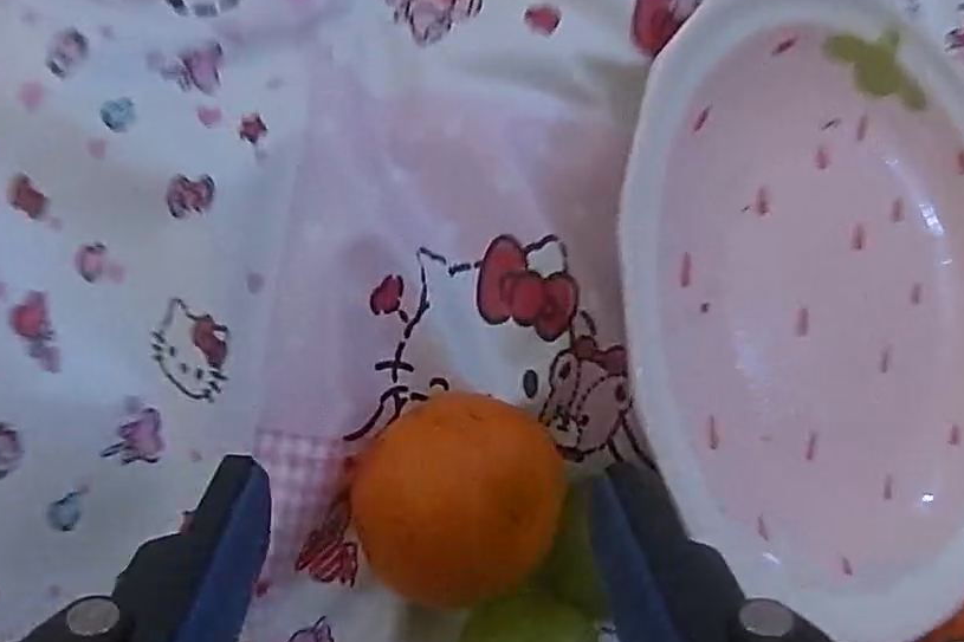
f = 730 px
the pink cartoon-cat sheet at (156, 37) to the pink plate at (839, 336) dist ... 20.5cm
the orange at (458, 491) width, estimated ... 4.1cm
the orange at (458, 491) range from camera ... 13.1cm
